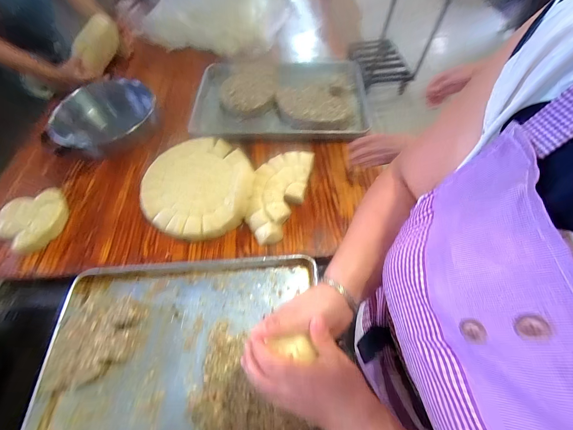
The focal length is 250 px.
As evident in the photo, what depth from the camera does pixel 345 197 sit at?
731mm

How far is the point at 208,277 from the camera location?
2.119 feet

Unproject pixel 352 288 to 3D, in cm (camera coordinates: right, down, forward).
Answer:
(8.5, 9.6, 31.9)

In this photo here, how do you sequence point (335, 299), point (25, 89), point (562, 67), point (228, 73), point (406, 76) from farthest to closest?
point (406, 76), point (25, 89), point (228, 73), point (335, 299), point (562, 67)

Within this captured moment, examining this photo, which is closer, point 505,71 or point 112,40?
point 505,71

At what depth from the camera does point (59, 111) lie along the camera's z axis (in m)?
0.79

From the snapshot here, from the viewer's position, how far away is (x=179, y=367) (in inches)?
21.70

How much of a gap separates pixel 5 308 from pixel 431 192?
985 millimetres

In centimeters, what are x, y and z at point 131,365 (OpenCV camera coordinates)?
(-35.1, 34.1, 55.5)

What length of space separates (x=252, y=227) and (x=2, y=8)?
1034 mm

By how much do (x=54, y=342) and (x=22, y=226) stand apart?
1.144ft

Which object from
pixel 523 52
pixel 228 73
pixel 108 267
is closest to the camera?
pixel 523 52

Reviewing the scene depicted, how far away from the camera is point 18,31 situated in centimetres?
81.6

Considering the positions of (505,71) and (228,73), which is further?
(228,73)

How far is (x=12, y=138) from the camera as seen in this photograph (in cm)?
112.3

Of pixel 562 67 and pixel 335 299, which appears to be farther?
pixel 335 299

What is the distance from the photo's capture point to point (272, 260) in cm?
63.0

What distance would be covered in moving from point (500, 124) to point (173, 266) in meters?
0.67

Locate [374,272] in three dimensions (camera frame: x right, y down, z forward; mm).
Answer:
(115, 75, 320)

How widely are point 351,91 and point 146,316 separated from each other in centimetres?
100.4

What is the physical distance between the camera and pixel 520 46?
179 mm

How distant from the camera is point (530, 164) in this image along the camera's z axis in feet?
0.54

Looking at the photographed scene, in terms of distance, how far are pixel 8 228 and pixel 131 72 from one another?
32.57 inches
